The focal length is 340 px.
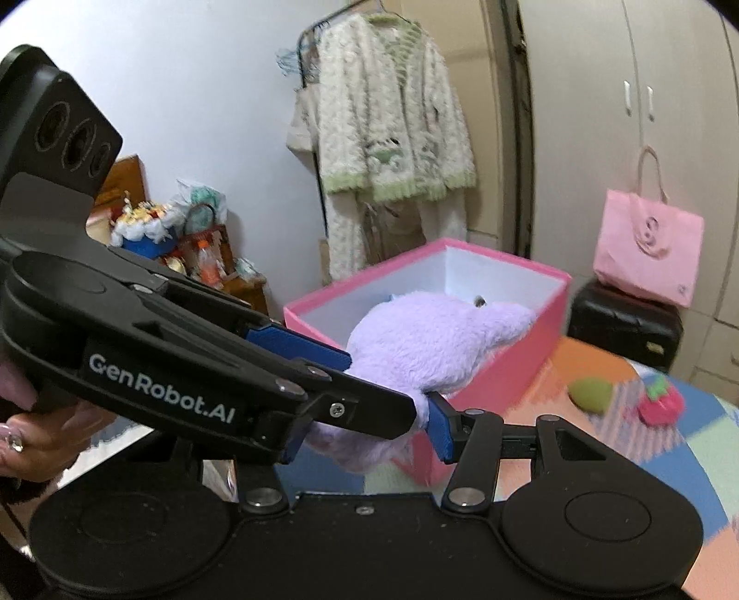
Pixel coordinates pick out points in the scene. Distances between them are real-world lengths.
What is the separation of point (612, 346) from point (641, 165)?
21.14 inches

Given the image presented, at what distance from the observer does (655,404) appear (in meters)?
0.27

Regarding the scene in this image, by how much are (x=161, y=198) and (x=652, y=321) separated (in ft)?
5.62

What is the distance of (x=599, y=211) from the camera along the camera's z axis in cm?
83.2

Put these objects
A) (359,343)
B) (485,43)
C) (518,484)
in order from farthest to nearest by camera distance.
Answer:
(485,43)
(518,484)
(359,343)

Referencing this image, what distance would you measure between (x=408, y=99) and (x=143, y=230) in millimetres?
965

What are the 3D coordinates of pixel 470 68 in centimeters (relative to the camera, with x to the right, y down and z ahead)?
(38.9, -93.0, 97.6)

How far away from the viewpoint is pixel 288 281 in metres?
1.67

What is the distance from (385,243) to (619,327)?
113.0 centimetres

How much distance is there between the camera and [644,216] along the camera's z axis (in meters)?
0.68

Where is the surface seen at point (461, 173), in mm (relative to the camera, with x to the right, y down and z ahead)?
(331, -506, 1078)

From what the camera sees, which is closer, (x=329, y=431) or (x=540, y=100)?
(x=329, y=431)

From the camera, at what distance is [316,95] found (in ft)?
3.77

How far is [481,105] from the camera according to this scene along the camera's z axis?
1.03m

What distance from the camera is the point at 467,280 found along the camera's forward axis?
504 mm

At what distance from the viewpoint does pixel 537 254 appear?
3.453 ft

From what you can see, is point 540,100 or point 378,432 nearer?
point 378,432
